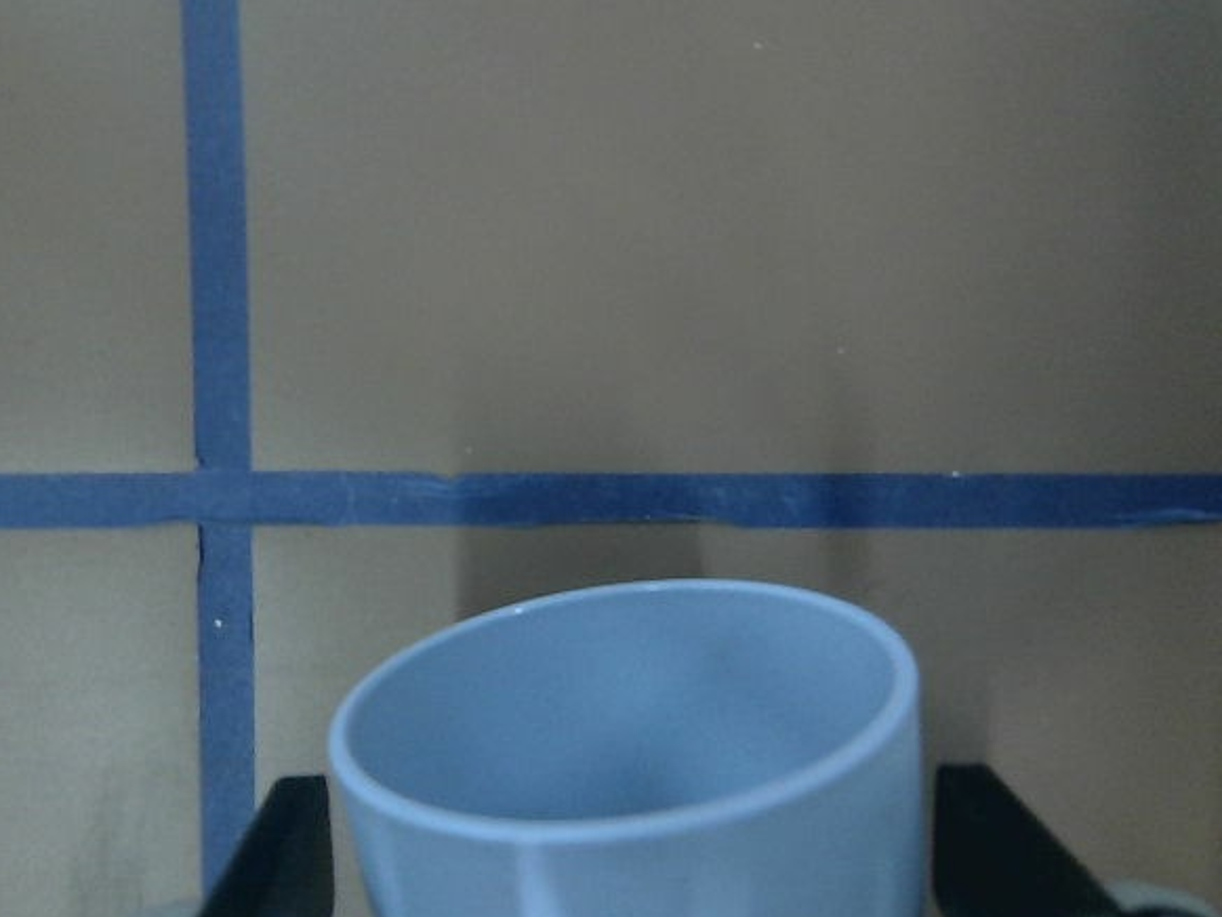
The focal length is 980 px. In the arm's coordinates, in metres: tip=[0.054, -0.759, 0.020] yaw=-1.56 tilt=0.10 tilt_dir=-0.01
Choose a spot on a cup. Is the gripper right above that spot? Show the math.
Cup: at (627, 762)
Going straight down, the gripper lands at: (626, 792)
Error right in the picture ≈ 0.000 m
Error up in the picture ≈ 0.002 m
Picture right, in the arm's axes = (cos(yaw), sin(yaw)) = (cos(-1.56), sin(-1.56)) = (0.011, -1.000)
Picture up, in the arm's axes = (-sin(yaw), cos(yaw)) = (1.000, 0.011)
Move = error right × picture right + error up × picture up = 0.000 × (0.011, -1.000) + 0.002 × (1.000, 0.011) = (0.002, 0.000) m
Goal = tip + move = (0.054, -0.759) + (0.002, 0.000) = (0.056, -0.759) m
Distance to move = √(0.002² + 0.000²) = 0.002 m
Lined up (within 0.02 m)? 0.002 < 0.02, so yes
